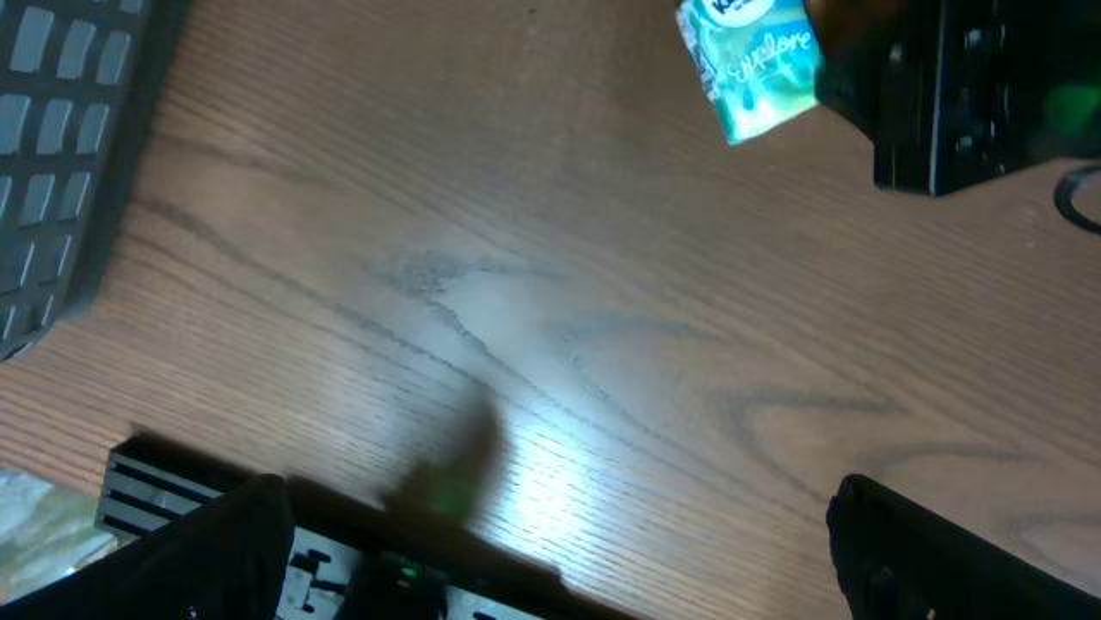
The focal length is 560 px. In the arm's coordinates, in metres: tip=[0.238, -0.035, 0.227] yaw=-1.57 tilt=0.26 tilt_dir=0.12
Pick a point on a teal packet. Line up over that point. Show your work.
Teal packet: at (750, 42)
Where the gripper would land: (565, 287)
Gap right in the image ≈ 0.089 m
Gap up in the image ≈ 0.127 m
Image right, in the arm's axes = (cos(yaw), sin(yaw)) = (cos(-1.57), sin(-1.57)) = (0.001, -1.000)
Image up, in the arm's axes = (-sin(yaw), cos(yaw)) = (1.000, 0.001)
Move = gap right · image right + gap up · image up = 0.089 · (0.001, -1.000) + 0.127 · (1.000, 0.001) = (0.127, -0.089) m
Target = tip + move = (0.238, -0.035) + (0.127, -0.089) = (0.365, -0.124) m
Length of the move = √(0.127² + (-0.089)²) = 0.155 m
Lined up already (within 0.02 m)? 0.155 ≥ 0.02, so no
